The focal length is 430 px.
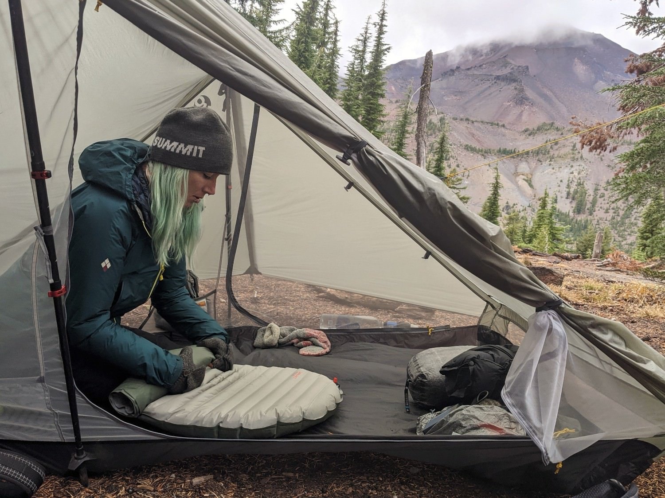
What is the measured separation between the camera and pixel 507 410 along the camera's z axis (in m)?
2.03

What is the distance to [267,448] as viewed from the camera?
1.90 metres

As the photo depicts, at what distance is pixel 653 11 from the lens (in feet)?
40.0

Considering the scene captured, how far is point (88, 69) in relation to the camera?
7.45ft

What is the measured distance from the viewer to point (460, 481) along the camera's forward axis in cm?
200

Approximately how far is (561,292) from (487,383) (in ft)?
15.5

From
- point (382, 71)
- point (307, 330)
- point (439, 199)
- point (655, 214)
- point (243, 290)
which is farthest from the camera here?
point (382, 71)

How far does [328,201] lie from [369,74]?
647 inches

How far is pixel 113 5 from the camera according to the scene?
152cm

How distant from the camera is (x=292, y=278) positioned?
4.12 meters

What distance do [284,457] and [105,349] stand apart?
977 millimetres

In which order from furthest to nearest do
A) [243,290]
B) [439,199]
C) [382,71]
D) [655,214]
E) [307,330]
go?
[382,71] → [655,214] → [243,290] → [307,330] → [439,199]

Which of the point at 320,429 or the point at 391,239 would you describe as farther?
the point at 391,239

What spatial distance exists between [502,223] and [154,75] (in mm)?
27435

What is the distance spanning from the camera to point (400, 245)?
3514 mm

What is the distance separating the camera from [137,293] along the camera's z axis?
1.98 m

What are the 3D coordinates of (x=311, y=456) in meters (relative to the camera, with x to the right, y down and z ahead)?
(-0.10, 1.01, 2.12)

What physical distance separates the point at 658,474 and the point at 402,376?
1345 millimetres

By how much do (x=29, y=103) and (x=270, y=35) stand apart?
1931 centimetres

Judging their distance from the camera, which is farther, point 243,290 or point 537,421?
point 243,290

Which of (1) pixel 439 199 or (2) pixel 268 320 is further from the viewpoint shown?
(2) pixel 268 320

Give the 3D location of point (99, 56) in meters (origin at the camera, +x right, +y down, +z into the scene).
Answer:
(-1.21, -1.00, 2.25)

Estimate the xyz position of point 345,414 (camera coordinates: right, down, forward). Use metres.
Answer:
(0.07, 0.87, 2.27)
